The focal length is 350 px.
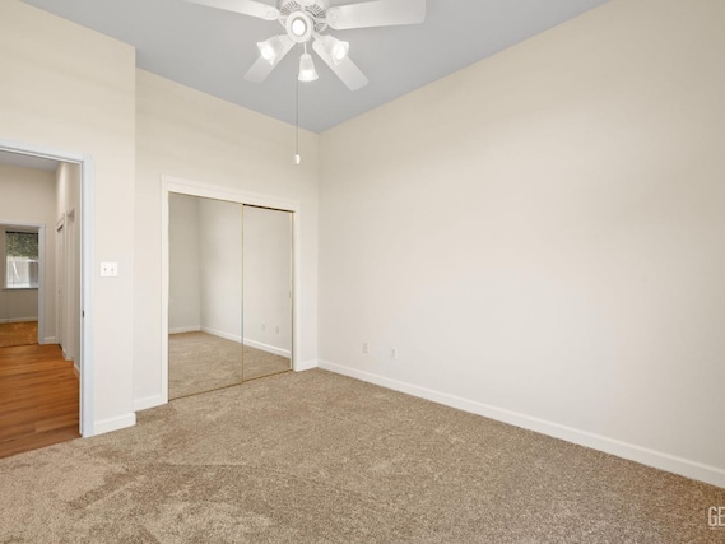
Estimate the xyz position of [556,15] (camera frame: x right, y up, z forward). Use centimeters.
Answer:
(142, 189, 261)

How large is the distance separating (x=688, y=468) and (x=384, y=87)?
3.81 metres

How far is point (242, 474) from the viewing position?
7.00 ft

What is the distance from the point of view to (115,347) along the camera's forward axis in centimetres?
272

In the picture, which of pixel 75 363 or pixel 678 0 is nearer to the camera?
pixel 678 0

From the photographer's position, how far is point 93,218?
2.61 m

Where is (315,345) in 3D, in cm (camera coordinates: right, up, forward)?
(-65, -100, 468)

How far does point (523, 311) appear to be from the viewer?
2.90 meters

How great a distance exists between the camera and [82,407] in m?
2.58

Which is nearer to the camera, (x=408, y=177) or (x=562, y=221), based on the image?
(x=562, y=221)

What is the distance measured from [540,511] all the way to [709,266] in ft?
5.76

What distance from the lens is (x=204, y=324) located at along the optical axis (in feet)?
12.5

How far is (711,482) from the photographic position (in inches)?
85.0

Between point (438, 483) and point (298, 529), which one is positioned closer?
point (298, 529)

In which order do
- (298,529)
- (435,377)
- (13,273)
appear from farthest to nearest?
(13,273) > (435,377) > (298,529)

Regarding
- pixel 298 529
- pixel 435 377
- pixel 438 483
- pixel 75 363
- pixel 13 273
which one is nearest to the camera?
pixel 298 529

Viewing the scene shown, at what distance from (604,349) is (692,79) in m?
1.79

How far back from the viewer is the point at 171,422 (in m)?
2.86

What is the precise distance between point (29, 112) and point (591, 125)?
158 inches

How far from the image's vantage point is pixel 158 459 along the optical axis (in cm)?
228

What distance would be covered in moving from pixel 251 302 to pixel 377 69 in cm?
284

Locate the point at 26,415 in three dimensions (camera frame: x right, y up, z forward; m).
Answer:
(-2.96, -1.26, 2.94)

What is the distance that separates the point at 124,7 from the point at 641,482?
462cm
